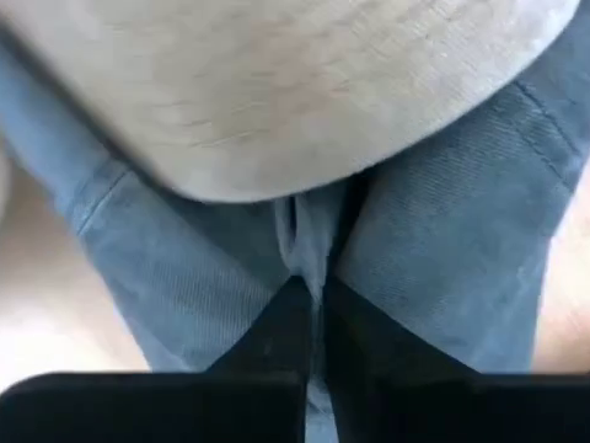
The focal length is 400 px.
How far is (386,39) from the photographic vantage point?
7.9cm

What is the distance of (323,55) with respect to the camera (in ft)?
0.263

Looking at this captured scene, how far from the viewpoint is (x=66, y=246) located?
0.151 m

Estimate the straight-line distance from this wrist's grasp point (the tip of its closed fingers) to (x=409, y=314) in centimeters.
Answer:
2.9

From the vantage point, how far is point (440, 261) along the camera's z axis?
109 millimetres

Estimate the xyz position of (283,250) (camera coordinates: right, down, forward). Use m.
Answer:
(-0.003, 0.008, 0.107)

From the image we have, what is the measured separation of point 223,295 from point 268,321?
0.036 m

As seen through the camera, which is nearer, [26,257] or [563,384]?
[563,384]

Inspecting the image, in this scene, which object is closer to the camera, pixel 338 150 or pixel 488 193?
pixel 338 150

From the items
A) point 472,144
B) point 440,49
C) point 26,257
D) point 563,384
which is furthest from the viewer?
point 26,257

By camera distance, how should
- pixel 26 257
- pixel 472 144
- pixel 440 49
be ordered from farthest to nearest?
pixel 26 257 → pixel 472 144 → pixel 440 49

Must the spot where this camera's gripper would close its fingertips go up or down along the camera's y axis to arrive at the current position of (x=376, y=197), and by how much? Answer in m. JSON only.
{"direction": "up", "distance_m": 0.025}

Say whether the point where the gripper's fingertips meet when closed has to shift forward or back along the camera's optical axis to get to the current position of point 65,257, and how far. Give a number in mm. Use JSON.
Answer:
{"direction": "forward", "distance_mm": 43}

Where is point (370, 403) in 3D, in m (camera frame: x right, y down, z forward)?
(0.012, 0.028, 0.062)

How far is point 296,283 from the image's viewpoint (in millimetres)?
97

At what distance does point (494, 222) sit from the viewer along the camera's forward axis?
0.363 feet

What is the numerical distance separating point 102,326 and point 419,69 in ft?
0.502

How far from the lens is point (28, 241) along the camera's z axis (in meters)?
0.150

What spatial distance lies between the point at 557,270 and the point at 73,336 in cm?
19.9

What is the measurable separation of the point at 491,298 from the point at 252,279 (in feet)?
0.225

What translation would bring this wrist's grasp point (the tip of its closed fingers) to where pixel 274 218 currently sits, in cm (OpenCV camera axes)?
(-1.0, -2.0, 0.1)

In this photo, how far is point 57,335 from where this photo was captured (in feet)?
0.532

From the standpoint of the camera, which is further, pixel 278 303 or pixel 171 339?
pixel 171 339

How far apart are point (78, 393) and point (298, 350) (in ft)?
0.125

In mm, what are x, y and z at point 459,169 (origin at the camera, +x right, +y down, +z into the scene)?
(42, -14, 105)

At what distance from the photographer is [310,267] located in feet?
0.335
